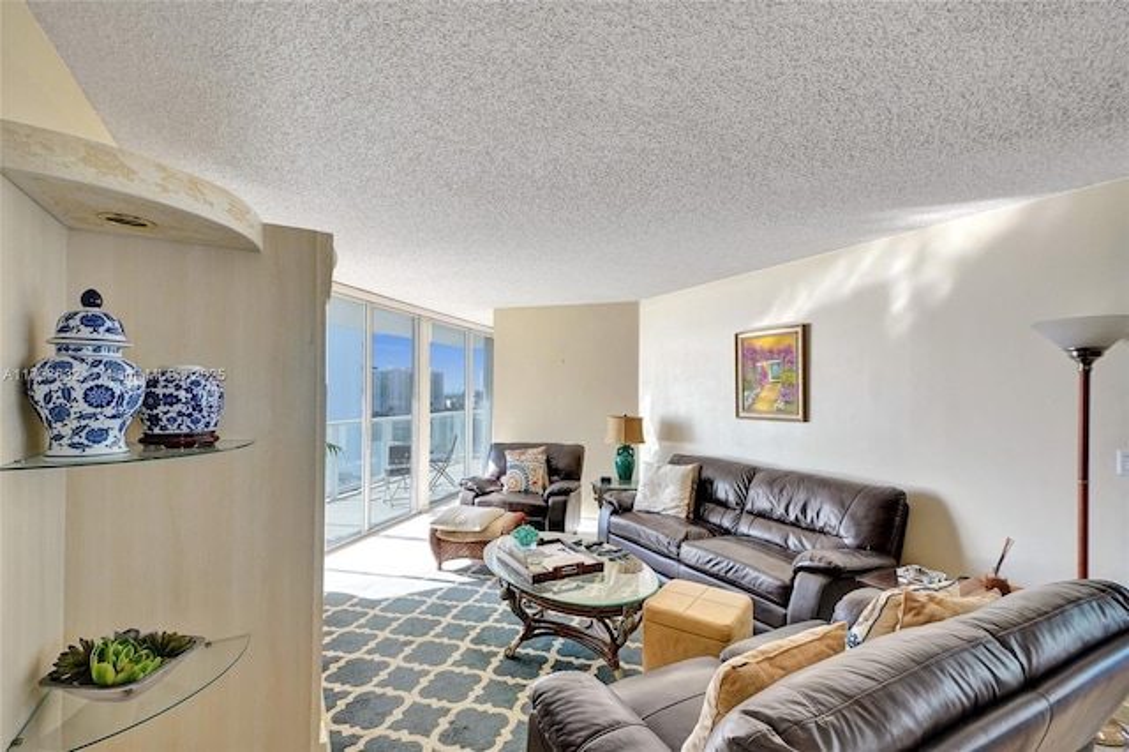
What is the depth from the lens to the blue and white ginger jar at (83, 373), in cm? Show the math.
Edge pixels: (86, 289), (86, 457)
Actual size across the view ~ 31.5 cm
Size in pixels = 457 - 289 = 168 px
Focal length ~ 500 px
Distance from the camera = focal length * actual size / size in pixels = 500 * 31.5 / 168 = 93.8 cm
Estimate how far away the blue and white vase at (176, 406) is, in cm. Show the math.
Edge pixels: (140, 406), (223, 406)
Actual size across the view ~ 18.0 cm
Size in pixels = 223 - 140 = 83 px
Distance from the camera = focal length * actual size / size in pixels = 500 * 18.0 / 83 = 108.4 cm
